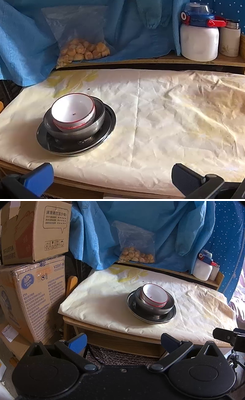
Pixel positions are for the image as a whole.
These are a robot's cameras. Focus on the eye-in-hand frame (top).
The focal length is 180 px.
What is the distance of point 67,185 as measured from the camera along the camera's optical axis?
0.29 metres

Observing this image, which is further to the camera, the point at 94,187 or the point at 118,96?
the point at 118,96

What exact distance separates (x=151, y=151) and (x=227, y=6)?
509 millimetres

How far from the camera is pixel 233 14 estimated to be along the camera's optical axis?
1.562 ft

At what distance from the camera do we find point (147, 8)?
1.585 ft

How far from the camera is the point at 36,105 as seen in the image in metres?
0.50

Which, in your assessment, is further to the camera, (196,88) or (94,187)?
(196,88)

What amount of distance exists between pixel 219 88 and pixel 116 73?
0.29 meters

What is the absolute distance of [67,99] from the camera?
38.1cm

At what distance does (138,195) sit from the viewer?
0.824 ft

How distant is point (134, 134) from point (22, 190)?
31.3cm

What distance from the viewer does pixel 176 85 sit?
48.6cm

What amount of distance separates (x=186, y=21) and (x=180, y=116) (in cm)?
25.2

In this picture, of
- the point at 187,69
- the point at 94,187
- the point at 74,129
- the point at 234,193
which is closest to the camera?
the point at 234,193

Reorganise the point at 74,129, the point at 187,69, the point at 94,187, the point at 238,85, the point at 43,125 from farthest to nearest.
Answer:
the point at 187,69, the point at 238,85, the point at 43,125, the point at 74,129, the point at 94,187

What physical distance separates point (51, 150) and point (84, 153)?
0.06 m

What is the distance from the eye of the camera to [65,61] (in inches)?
22.69

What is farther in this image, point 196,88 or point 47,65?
point 47,65

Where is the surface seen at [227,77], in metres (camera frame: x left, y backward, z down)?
(-0.303, -0.473, -0.071)

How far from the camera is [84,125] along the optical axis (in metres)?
0.33

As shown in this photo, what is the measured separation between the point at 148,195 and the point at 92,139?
5.64 inches

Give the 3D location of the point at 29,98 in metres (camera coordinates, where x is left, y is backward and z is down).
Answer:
(0.281, -0.517, -0.008)

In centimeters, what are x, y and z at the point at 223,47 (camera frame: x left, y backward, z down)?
(-30.8, -49.5, -16.7)
